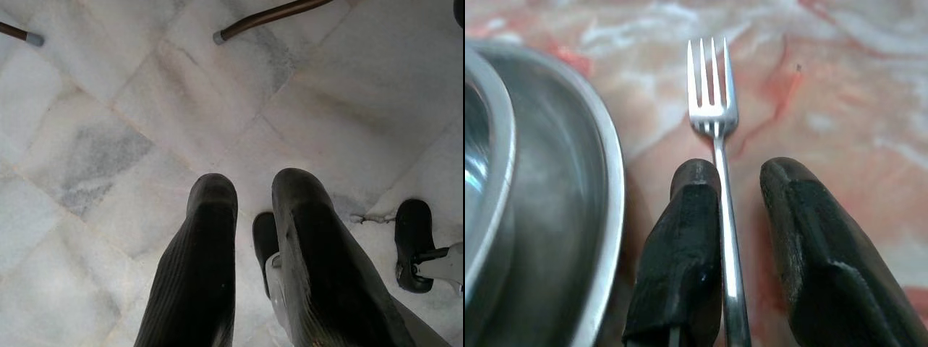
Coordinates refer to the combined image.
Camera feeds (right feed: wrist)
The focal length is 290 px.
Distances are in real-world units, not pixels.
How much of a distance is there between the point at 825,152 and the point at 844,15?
125 mm

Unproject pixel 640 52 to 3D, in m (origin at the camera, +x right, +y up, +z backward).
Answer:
(-0.034, 0.071, -0.177)

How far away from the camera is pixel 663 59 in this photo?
6.72 inches

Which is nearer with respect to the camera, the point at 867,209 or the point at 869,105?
the point at 867,209

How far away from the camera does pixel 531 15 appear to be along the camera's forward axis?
0.699 feet

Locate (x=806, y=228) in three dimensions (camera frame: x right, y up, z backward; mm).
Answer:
(24, -13, -61)

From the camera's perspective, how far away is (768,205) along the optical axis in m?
0.087

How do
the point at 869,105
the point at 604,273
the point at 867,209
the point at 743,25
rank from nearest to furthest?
1. the point at 604,273
2. the point at 867,209
3. the point at 869,105
4. the point at 743,25

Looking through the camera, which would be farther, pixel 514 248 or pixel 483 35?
pixel 483 35

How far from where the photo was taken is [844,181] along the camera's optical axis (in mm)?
116

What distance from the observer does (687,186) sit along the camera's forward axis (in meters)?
0.082

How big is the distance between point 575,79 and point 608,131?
0.029 meters

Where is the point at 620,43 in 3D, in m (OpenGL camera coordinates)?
(-0.048, 0.080, -0.184)

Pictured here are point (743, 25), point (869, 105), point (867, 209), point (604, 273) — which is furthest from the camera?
point (743, 25)

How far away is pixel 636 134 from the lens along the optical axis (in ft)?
0.447

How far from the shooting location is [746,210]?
0.356 ft

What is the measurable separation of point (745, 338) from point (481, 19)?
270mm

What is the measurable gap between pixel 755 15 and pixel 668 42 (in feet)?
0.210

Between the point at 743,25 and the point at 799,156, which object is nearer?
the point at 799,156

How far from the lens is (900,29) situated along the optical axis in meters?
0.180

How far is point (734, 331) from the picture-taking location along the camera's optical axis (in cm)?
8.3

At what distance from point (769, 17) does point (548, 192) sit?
176 mm

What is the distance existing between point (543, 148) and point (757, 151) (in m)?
0.087
